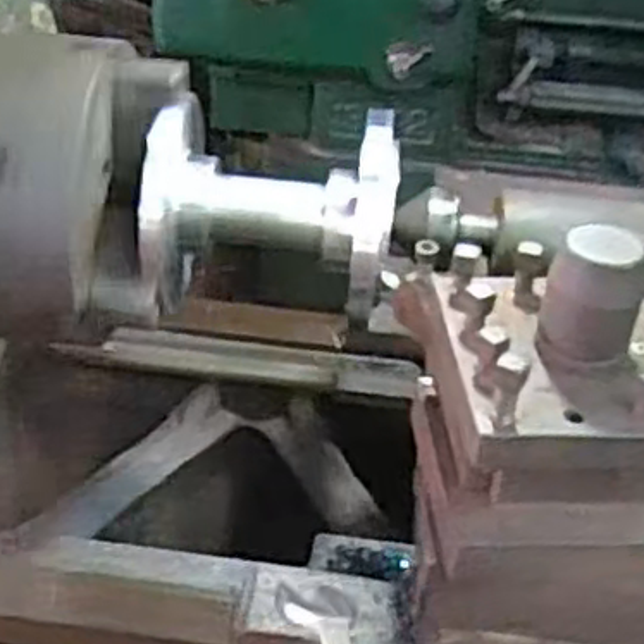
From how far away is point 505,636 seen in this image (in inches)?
25.92

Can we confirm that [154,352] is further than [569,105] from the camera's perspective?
No

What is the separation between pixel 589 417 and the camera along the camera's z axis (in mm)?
575

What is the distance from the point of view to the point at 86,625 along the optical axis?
785mm

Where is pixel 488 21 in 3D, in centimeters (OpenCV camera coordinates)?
(31.8, -57.9, 214.1)

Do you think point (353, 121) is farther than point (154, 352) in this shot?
Yes

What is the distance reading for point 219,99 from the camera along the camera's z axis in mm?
2234

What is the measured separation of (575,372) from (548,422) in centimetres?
4.9

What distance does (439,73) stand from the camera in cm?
213.0

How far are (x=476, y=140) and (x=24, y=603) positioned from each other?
67.16 inches

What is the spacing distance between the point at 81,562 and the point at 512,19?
164.1 centimetres

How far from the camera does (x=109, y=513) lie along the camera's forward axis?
39.18 inches

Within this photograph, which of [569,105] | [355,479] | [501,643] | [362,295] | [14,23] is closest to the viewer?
[501,643]

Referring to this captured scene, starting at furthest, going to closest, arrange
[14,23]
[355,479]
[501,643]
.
[355,479], [14,23], [501,643]

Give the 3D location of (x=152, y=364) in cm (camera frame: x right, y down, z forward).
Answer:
(-16.4, 4.1, 105.8)

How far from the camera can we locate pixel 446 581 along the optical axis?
2.043ft

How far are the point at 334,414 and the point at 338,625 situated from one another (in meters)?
0.426

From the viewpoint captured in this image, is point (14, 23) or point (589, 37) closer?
point (14, 23)

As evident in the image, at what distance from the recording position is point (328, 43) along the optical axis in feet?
6.949

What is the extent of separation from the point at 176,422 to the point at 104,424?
0.281m

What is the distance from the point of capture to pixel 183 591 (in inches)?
31.61

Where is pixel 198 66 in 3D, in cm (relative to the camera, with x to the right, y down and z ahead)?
(-24.6, -51.1, 218.6)

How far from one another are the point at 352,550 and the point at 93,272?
0.962 feet
